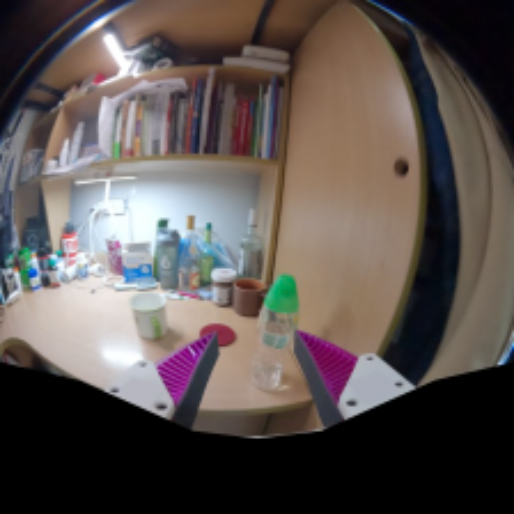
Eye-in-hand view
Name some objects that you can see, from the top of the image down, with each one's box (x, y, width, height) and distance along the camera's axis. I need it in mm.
1. book: [218, 83, 16, 71], 521 mm
2. book: [122, 99, 16, 59], 476 mm
3. clear glass bottle: [239, 209, 25, 71], 680 mm
4. clear glass bottle: [200, 223, 13, 64], 721 mm
5. blue and white box: [122, 241, 32, 41], 677 mm
6. clear bottle with green cap: [252, 275, 46, 115], 286 mm
7. brown mug: [232, 278, 36, 39], 576 mm
8. white mug: [131, 294, 37, 46], 463 mm
9. red round coaster: [200, 324, 36, 22], 483 mm

